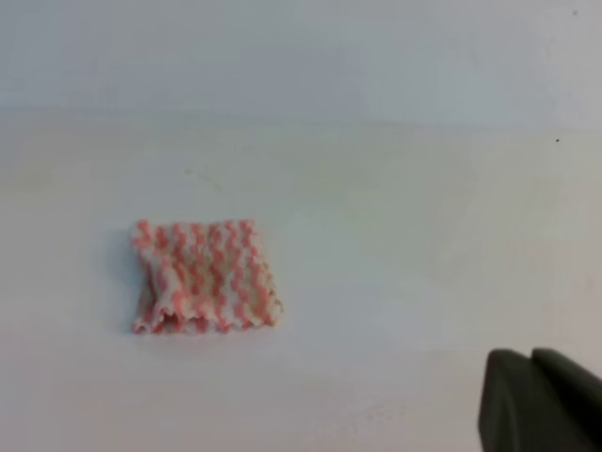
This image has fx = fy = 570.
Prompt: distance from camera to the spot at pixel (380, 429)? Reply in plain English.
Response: It's about 12.7 in away.

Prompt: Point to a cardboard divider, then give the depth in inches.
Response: No cardboard divider in view, so I can't say.

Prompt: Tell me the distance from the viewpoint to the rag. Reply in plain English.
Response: Somewhere near 15.8 in.

